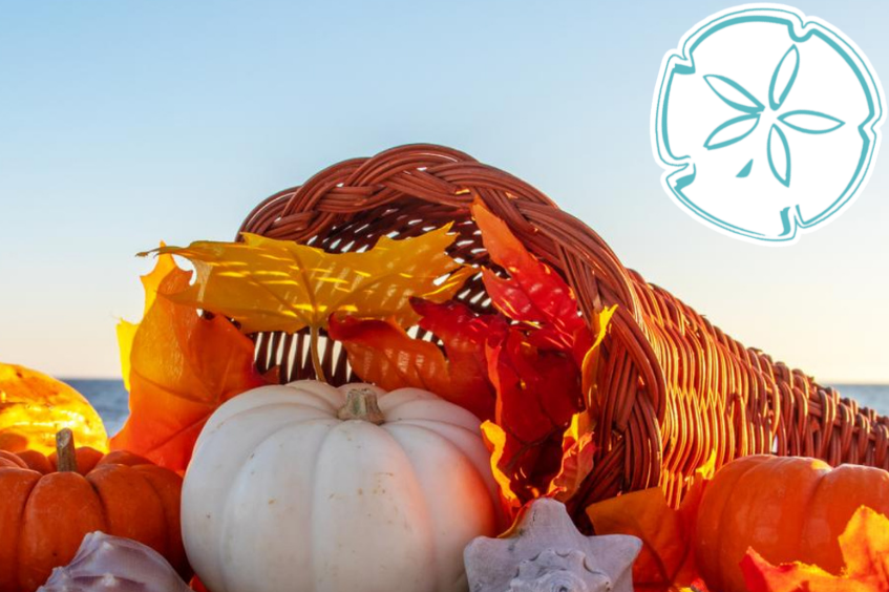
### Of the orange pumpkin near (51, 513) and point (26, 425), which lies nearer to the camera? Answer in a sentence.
The orange pumpkin near (51, 513) is the nearer one.

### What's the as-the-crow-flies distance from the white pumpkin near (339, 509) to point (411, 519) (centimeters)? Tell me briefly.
About 2 centimetres, straight-line.

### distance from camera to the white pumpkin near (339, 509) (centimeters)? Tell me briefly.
About 49 centimetres from the camera.

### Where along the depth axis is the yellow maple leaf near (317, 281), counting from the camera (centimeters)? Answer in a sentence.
The depth is 56 centimetres.

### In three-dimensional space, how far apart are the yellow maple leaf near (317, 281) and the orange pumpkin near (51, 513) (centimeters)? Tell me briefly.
Looks like 12 centimetres.

